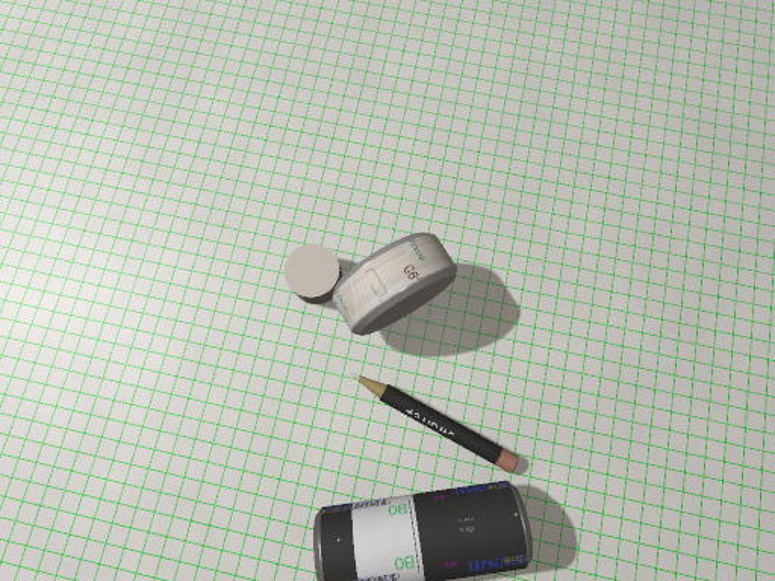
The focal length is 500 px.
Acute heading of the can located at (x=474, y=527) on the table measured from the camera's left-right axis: 8°
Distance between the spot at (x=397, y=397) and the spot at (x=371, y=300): 8.9 centimeters
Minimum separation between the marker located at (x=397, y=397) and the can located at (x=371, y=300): 3.2 centimeters
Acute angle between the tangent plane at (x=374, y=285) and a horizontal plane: 22°
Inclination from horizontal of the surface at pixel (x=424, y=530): 21°
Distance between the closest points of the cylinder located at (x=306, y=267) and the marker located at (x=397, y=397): 5.8 centimeters
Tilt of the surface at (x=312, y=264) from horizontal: 0°
